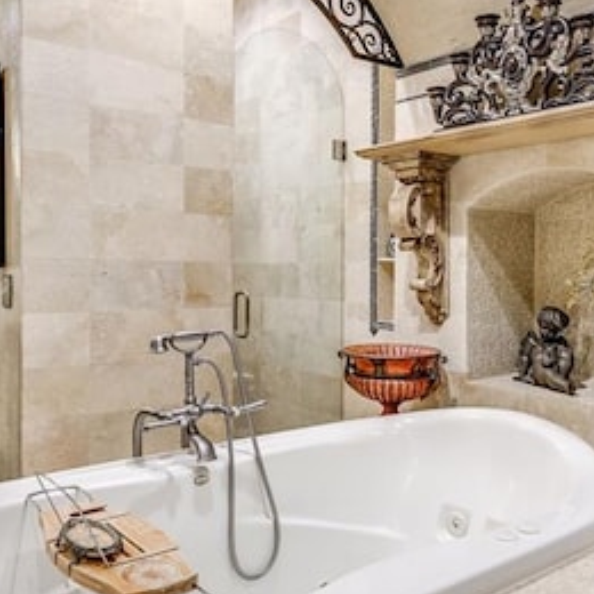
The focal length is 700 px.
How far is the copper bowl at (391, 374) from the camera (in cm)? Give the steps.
Edges: (342, 376), (442, 376)
Real span ≈ 37.9 cm
Span in pixels = 442 − 342 = 100 px
Depth = focal length × real span / span in pixels = 700 × 37.9 / 100 = 265.3 cm
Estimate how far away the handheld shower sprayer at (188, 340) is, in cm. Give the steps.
Edges: (148, 343), (212, 340)
Real span ≈ 18.7 cm
Span in pixels = √((212 − 148)² + (343 − 340)²) = 64 px
Depth = focal length × real span / span in pixels = 700 × 18.7 / 64 = 204.5 cm
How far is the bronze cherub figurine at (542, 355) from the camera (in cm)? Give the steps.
Edges: (545, 305), (546, 389)
Real span ≈ 32.6 cm
Span in pixels = √((546 − 545)² + (389 − 305)²) = 84 px
Depth = focal length × real span / span in pixels = 700 × 32.6 / 84 = 271.7 cm
